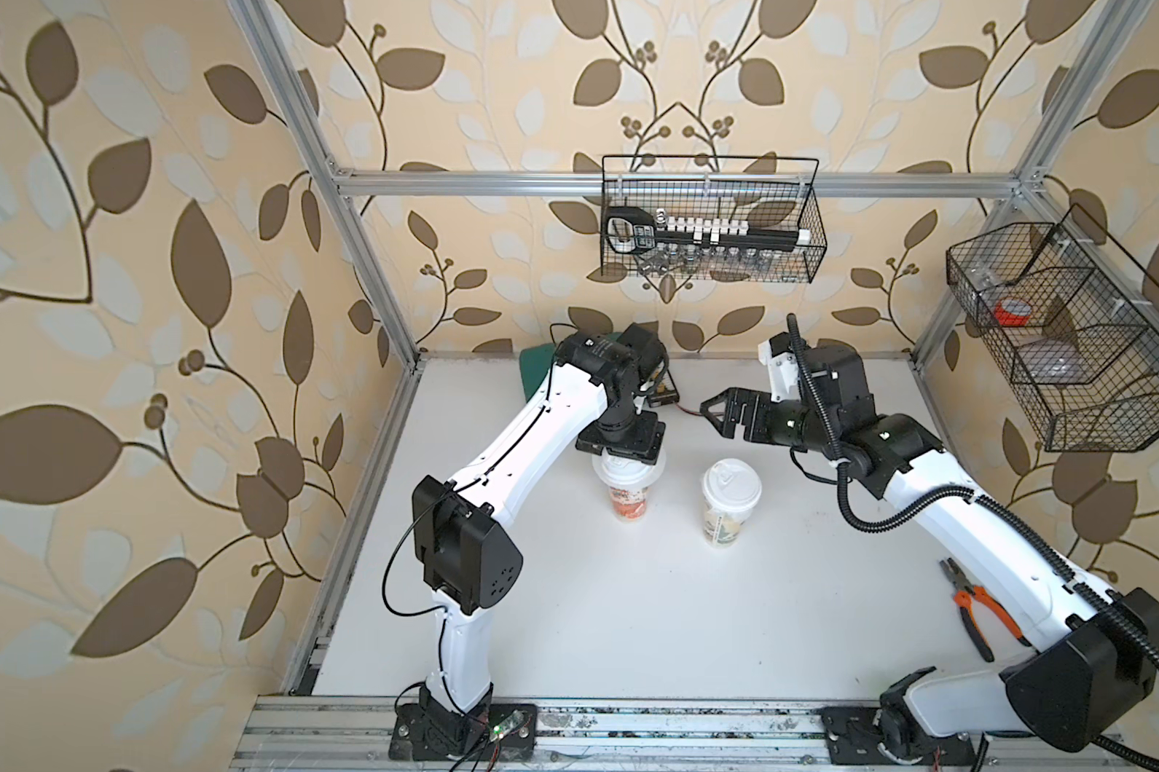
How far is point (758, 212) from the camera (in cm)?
97.3
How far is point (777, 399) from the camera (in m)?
0.695
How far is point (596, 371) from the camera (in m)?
0.573
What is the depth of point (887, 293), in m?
1.146
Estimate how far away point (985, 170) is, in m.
0.936
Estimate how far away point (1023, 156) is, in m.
0.910
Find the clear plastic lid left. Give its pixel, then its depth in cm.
(628, 591), 88.4 cm
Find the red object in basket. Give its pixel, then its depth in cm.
(1009, 312), 82.7 cm
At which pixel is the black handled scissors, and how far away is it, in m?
(637, 216), 0.815 m
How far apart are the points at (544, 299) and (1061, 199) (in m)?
0.938
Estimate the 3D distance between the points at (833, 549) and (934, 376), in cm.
56.5
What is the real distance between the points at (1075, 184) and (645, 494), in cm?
84.6
